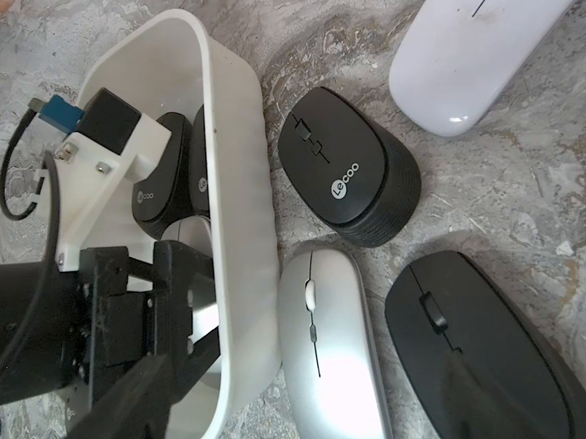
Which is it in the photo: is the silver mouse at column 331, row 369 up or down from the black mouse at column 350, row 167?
down
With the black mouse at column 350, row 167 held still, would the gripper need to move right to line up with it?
yep
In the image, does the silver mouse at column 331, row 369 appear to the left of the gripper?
nope
